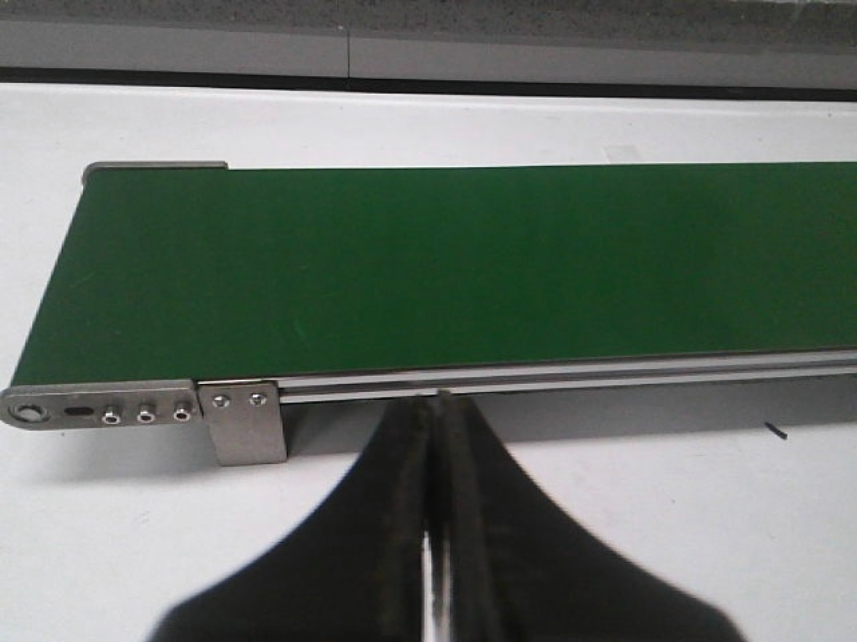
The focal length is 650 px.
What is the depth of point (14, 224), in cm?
43.8
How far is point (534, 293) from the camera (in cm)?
33.5
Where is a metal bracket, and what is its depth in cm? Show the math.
Pixel: (243, 411)
Opposite edges: (208, 425), (282, 420)
Size in the image = sqrt((282 - 208)**2 + (425 - 420)**2) = 74 px
True size ~ 3.3 cm
Depth = focal length * true size / size in the image = 650 * 3.3 / 74 = 29.0 cm
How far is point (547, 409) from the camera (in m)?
0.37
